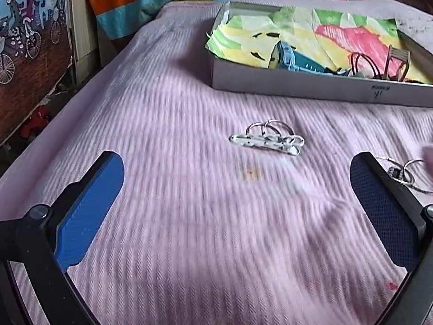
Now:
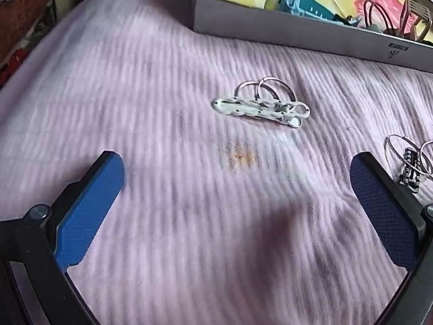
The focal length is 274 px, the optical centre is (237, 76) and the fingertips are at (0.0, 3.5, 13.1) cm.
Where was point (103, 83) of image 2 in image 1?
[147, 123]
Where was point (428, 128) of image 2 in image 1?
[412, 150]
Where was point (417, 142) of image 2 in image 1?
[401, 162]
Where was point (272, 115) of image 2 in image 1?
[275, 145]
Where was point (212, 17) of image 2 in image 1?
[227, 76]
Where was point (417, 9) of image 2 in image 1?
[398, 53]
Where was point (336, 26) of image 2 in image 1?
[327, 77]
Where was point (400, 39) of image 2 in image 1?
[383, 81]
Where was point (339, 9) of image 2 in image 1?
[332, 63]
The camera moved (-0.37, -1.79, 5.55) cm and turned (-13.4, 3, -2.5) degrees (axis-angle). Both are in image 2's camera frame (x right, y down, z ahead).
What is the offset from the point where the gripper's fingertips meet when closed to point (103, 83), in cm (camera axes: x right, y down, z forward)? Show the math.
In image 1: (147, 123)
Lens distortion: too large to triangulate
Depth ≈ 14.5 cm
Right of the camera ≈ -7.7 cm
Down from the camera ≈ 0.4 cm
Offset = (right, down, depth) − fingertips = (-7.7, 0.4, 14.5) − (0.0, 3.5, 13.1) = (-7.7, -3.1, 1.4) cm
If I closed now, would that point be between the fingertips? no
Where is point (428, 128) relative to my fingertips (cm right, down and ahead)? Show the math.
In image 1: (412, 150)
Lens distortion: too large to triangulate
Depth ≈ 18.3 cm
Right of the camera ≈ 15.9 cm
Down from the camera ≈ 4.3 cm
Offset = (right, down, depth) − fingertips = (15.9, 4.3, 18.3) − (0.0, 3.5, 13.1) = (15.9, 0.8, 5.2) cm
If I closed now, would that point be between the fingertips? no
